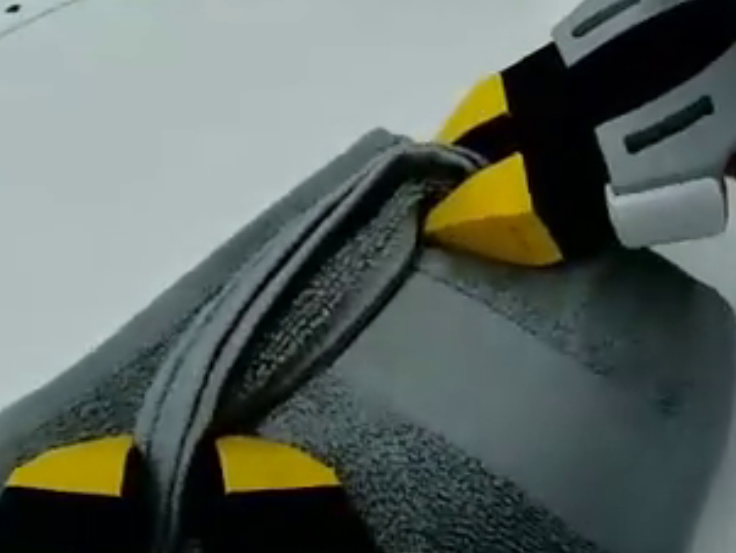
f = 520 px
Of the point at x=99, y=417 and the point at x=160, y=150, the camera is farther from the point at x=160, y=150.
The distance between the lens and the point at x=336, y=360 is 139 millimetres.
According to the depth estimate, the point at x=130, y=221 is 168 millimetres from the camera.
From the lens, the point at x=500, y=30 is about 290 millimetres away.
